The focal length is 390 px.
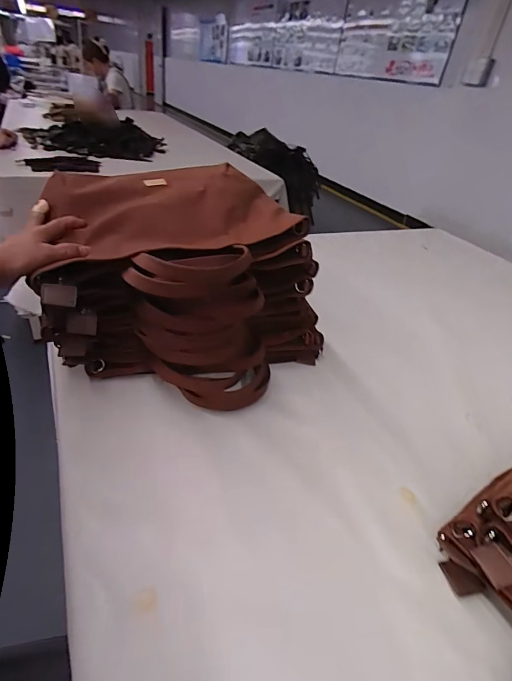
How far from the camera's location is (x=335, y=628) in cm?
36.1

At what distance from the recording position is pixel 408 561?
38.9 cm

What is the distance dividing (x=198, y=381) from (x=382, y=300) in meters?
0.675

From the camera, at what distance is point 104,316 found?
484mm

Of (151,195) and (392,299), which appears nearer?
(151,195)

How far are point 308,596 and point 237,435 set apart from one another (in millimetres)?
194

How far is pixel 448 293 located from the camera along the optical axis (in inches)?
40.11

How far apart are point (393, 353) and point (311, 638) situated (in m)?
0.663

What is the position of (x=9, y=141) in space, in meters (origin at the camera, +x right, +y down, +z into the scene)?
(-0.934, -0.755, 1.460)

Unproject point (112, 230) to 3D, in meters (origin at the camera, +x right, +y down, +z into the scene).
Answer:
(-0.181, -0.138, 0.486)

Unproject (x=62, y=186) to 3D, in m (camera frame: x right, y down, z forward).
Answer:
(-0.252, -0.202, 0.504)

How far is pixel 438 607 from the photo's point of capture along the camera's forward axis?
35.4 centimetres

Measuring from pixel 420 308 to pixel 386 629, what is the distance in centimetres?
81.6

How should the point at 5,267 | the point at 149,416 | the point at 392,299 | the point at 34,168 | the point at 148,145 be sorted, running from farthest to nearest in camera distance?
1. the point at 148,145
2. the point at 34,168
3. the point at 392,299
4. the point at 149,416
5. the point at 5,267

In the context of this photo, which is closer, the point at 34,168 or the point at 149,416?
the point at 149,416

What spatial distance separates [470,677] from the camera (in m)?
0.313

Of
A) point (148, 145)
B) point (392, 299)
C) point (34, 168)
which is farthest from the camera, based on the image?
point (148, 145)

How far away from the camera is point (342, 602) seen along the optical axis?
37.1 centimetres

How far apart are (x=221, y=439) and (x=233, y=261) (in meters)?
0.229

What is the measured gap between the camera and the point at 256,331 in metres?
0.575

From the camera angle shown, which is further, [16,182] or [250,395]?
[16,182]

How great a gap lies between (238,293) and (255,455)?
203 millimetres

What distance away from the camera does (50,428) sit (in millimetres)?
1195
